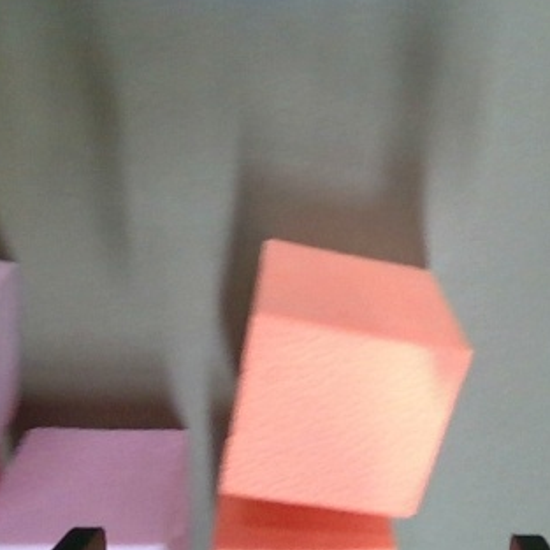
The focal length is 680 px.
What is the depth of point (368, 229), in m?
0.231
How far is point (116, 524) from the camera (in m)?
0.218
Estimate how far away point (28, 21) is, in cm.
19.6
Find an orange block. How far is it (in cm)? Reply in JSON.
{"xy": [355, 357], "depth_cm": 17.9}
